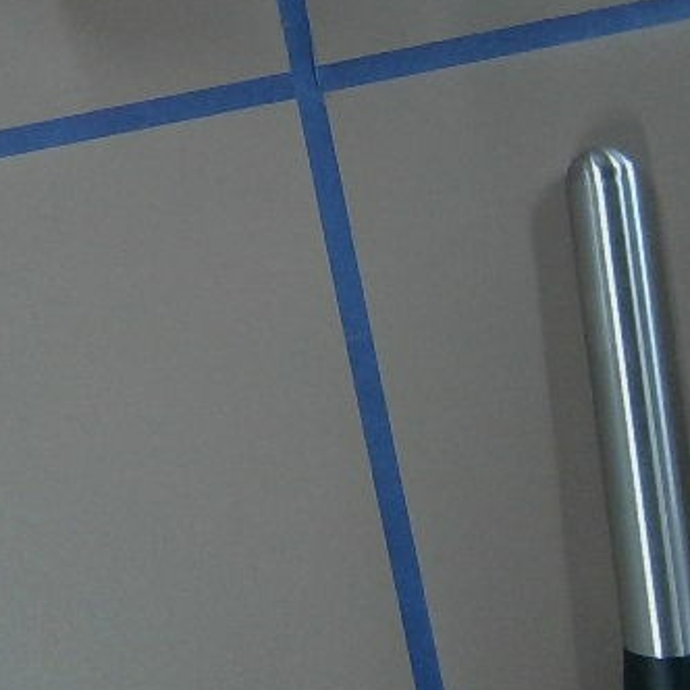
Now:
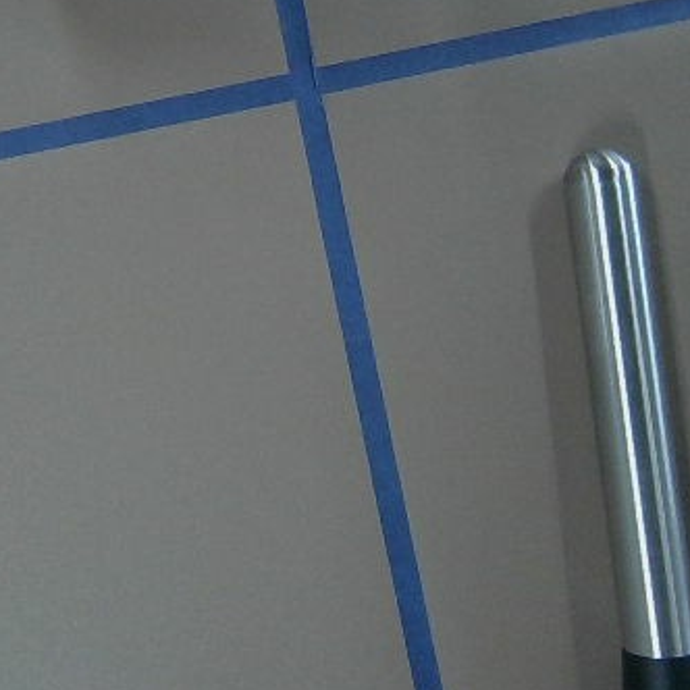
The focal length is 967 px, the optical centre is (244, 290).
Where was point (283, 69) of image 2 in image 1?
[284, 67]
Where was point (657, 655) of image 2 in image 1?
[659, 655]
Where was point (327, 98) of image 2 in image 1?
[328, 96]
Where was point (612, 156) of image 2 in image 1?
[613, 155]
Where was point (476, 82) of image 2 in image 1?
[478, 80]
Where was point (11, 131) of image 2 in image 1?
[12, 130]
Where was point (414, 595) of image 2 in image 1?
[415, 594]
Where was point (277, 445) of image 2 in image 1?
[278, 444]
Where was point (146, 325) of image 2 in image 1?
[147, 323]
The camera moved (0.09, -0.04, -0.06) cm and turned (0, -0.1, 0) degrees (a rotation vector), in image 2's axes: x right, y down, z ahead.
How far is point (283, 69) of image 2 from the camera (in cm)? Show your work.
Match in image 1: (284, 67)
Lens distortion: small
With the camera's turn undone = (284, 67) rotated by (0, 0.1, 0) degrees = (286, 67)
Parallax in x = 286 - 283 = 3 px, too small to triangulate
Depth ≈ 34.7 cm
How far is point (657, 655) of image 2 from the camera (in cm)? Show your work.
Match in image 1: (659, 655)
Lens distortion: small
With the camera's turn undone = (659, 655) rotated by (0, 0.1, 0) degrees = (661, 655)
Parallax in x = 661 - 657 = 4 px, too small to triangulate
Depth ≈ 33.0 cm
